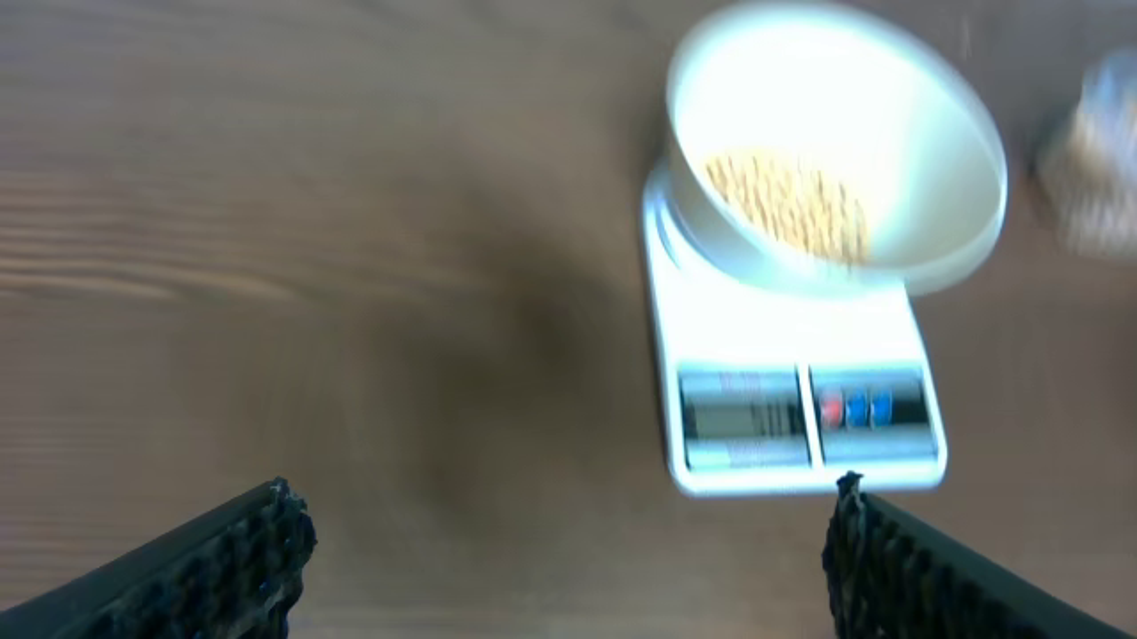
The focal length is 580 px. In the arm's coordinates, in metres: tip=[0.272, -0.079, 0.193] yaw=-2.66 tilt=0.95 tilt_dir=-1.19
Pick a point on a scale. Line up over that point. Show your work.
Scale: at (800, 393)
Spot straight below the gripper: (509, 590)
Gap right in the picture ~ 0.145 m
Gap up in the picture ~ 0.094 m
Picture right, in the arm's axes = (cos(yaw), sin(yaw)) = (cos(-2.66), sin(-2.66)) = (-0.886, -0.463)
Picture up, in the arm's axes = (-sin(yaw), cos(yaw)) = (0.463, -0.886)
Move = gap right * picture right + gap up * picture up = 0.145 * (-0.886, -0.463) + 0.094 * (0.463, -0.886) = (-0.085, -0.150) m
Target = tip + move = (0.272, -0.079) + (-0.085, -0.150) = (0.187, -0.229) m
Length of the move = sqrt((-0.085)**2 + (-0.150)**2) = 0.172 m
Lined up before moving (within 0.02 m)? 0.172 >= 0.02, so no
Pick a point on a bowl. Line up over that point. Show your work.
Bowl: at (803, 80)
Spot straight below the gripper: (509, 590)
Gap right in the picture ~ 0.148 m
Gap up in the picture ~ 0.264 m
Picture right, in the arm's axes = (cos(yaw), sin(yaw)) = (cos(-2.66), sin(-2.66)) = (-0.886, -0.463)
Picture up, in the arm's axes = (-sin(yaw), cos(yaw)) = (0.463, -0.886)
Move = gap right * picture right + gap up * picture up = 0.148 * (-0.886, -0.463) + 0.264 * (0.463, -0.886) = (-0.009, -0.302) m
Target = tip + move = (0.272, -0.079) + (-0.009, -0.302) = (0.263, -0.381) m
Length of the move = sqrt((-0.009)**2 + (-0.302)**2) = 0.302 m
Lined up before moving (within 0.02 m)? 0.302 >= 0.02, so no
